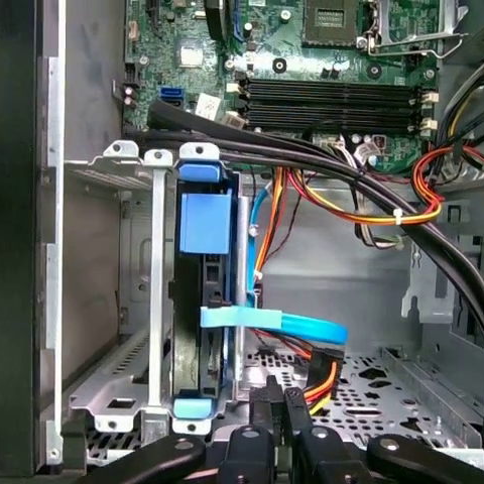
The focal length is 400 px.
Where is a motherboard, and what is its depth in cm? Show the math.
Location: (286, 68)
Edge pixels: (125, 81), (435, 87)
Span in the image = √((435 − 125)² + (87 − 81)²) = 310 px
True span ≈ 23.9 cm
Depth = focal length × true span ÷ span in the image = 400 × 23.9 ÷ 310 = 30.8 cm
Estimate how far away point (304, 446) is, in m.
0.107
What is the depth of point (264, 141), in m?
0.247
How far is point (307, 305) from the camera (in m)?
0.338
